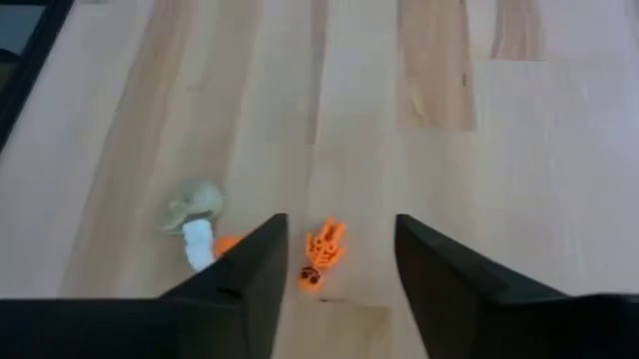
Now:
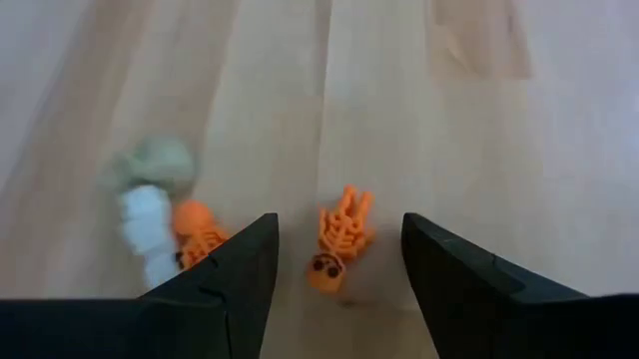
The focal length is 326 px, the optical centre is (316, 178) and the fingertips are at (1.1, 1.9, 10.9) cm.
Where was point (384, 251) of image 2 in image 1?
[353, 264]
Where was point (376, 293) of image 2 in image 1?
[347, 293]
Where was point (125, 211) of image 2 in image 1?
[182, 239]
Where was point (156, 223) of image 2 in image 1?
[205, 247]
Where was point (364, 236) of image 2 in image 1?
[337, 254]
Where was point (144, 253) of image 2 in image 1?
[197, 268]
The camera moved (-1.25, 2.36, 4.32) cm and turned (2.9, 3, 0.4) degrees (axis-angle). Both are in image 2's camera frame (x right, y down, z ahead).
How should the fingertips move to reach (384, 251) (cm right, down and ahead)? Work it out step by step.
Match in image 1: (353, 264)
Lens distortion: small
Without the rotation = (353, 264) rotated by (-2.9, -3, -0.4) degrees = (337, 281)
Parallax in x = 337 - 384 = -47 px
Pixels from centre = 337 - 316 = 21 px
Depth = (focal length × move right - pixels from centre × move ahead) / parallax = (326 × (-1.25) - 21 × 4.32) / (-47) = (-407.5 - 90.72) / (-47) = -498.22 / (-47) = 10.6 cm
Right of the camera = (x - centre x) × depth / focal length = (384 - 316) × 10.6 / 326 = 2.2 cm
Down from the camera = (y - centre y) × depth / focal length = (251 - 178) × 10.6 / 326 = 2.4 cm
From the fingertips = (right, down, depth) - fingertips = (2.2, 2.4, 10.6) - (1.1, 1.9, 10.9) = (1.1, 0.5, -0.3) cm
Between the fingers? yes
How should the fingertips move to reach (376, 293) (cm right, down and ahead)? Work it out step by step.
Match in image 1: (347, 293)
Lens distortion: small
Without the rotation = (347, 293) rotated by (-2.9, -3, -0.4) degrees = (331, 311)
Parallax in x = 331 - 376 = -45 px
Pixels from centre = 331 - 316 = 15 px
Depth = (focal length × move right - pixels from centre × move ahead) / parallax = (326 × (-1.25) - 15 × 4.32) / (-45) = (-407.5 - 64.8) / (-45) = -472.3 / (-45) = 10.5 cm
Right of the camera = (x - centre x) × depth / focal length = (376 - 316) × 10.5 / 326 = 1.9 cm
Down from the camera = (y - centre y) × depth / focal length = (293 - 178) × 10.5 / 326 = 3.7 cm
From the fingertips = (right, down, depth) - fingertips = (1.9, 3.7, 10.5) - (1.1, 1.9, 10.9) = (0.8, 1.8, -0.4) cm
Between the fingers? maybe
